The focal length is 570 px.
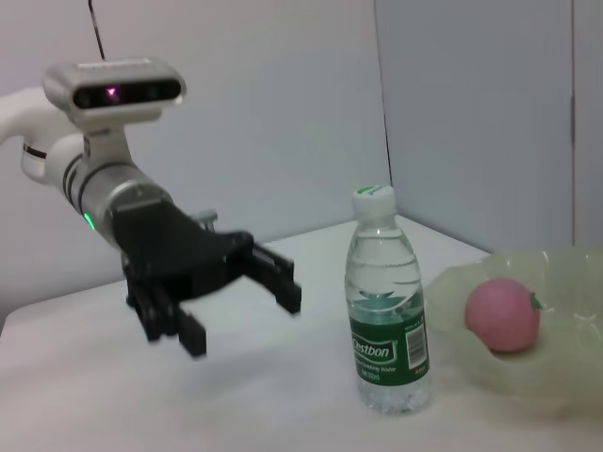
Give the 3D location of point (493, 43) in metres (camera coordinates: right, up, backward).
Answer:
(0.205, 0.203, -0.637)

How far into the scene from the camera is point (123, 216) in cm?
41.0

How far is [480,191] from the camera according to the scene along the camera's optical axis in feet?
2.401

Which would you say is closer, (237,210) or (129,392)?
(129,392)

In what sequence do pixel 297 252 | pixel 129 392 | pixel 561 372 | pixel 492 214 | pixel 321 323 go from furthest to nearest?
1. pixel 297 252
2. pixel 492 214
3. pixel 321 323
4. pixel 129 392
5. pixel 561 372

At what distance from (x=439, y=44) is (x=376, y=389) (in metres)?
0.471

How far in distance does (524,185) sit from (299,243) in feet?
1.189

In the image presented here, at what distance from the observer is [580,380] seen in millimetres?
399

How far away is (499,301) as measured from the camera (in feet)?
1.623

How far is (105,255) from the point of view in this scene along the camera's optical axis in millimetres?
835

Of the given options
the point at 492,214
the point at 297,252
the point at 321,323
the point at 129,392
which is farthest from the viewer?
the point at 297,252

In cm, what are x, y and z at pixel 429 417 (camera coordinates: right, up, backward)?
(9.4, -14.8, -44.8)

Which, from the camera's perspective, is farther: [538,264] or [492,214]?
[492,214]

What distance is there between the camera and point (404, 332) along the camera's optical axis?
1.398ft

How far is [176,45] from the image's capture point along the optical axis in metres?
0.790

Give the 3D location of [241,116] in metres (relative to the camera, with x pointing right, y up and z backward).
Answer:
(-0.098, 0.165, -0.848)

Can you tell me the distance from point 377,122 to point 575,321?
48.3 centimetres

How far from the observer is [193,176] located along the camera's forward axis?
85.0cm

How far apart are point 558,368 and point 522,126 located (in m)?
0.315

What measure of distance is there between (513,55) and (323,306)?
1.131ft

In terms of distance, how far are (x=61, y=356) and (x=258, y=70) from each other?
1.532ft

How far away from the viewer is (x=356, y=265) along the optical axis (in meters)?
0.427
